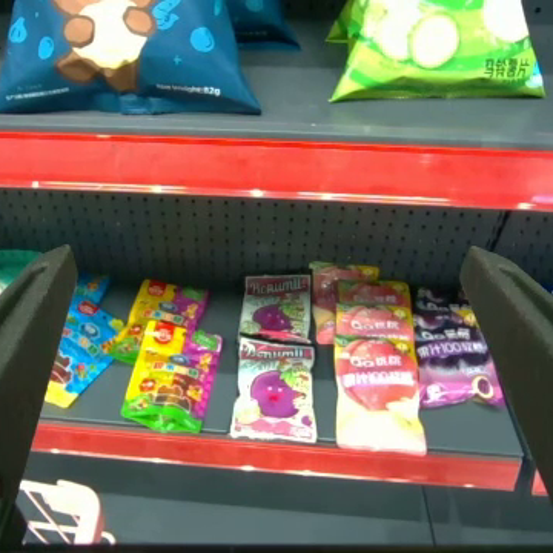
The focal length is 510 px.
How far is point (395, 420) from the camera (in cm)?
65.6
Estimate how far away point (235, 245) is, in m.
0.846
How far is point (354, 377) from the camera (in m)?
0.695
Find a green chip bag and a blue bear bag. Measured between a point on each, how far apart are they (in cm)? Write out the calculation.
Green chip bag: pixel (438, 48), depth ≈ 38.7 cm
Blue bear bag: pixel (120, 56), depth ≈ 35.8 cm
Offset in the image plane ≈ 23.8 cm
Depth offset = 38.7 - 35.8 = 2.9 cm
Distance = √(offset in the image plane² + depth offset²) = √(23.8² + 2.9²) = 24.0 cm
